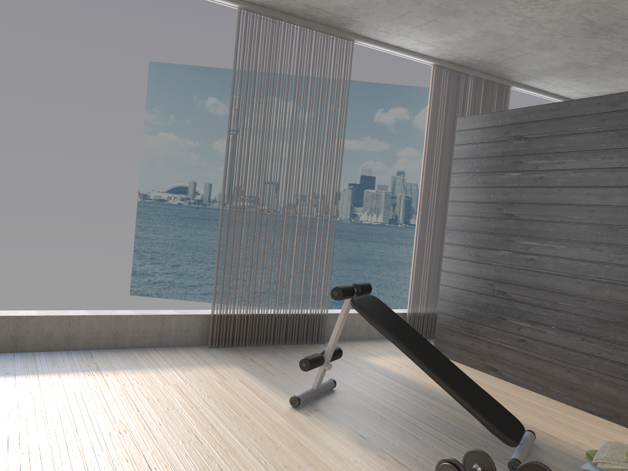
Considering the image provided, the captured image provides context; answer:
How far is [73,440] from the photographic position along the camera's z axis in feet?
8.25

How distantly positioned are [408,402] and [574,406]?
120 centimetres

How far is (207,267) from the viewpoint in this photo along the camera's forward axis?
34261mm

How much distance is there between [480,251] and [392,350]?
1.19m

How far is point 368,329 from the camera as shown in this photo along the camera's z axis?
17.2ft

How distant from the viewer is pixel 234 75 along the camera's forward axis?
4.32 m

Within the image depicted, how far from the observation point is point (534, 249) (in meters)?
4.09

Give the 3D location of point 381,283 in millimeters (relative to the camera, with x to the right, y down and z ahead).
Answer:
(4265, 3030, 34228)

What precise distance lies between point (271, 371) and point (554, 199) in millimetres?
2411

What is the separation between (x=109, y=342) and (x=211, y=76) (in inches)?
1260

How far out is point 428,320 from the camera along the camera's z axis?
217 inches

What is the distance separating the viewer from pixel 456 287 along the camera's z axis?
15.7 ft

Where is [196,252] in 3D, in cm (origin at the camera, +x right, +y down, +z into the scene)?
(-739, 106, 3423)

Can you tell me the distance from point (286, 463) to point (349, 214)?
31.8m

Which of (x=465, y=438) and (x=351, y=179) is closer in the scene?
(x=465, y=438)

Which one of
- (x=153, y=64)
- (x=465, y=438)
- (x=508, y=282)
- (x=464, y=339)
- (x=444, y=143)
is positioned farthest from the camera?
(x=153, y=64)

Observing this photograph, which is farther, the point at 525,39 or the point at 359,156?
the point at 359,156

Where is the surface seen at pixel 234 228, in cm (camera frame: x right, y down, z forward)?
(-65, -6, 442)

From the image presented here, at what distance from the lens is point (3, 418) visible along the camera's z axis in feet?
8.81

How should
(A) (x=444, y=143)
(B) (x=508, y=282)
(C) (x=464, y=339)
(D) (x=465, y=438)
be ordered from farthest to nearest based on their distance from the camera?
(A) (x=444, y=143) > (C) (x=464, y=339) > (B) (x=508, y=282) > (D) (x=465, y=438)

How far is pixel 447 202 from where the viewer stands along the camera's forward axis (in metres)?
5.56

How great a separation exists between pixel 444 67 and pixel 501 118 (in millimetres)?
1203
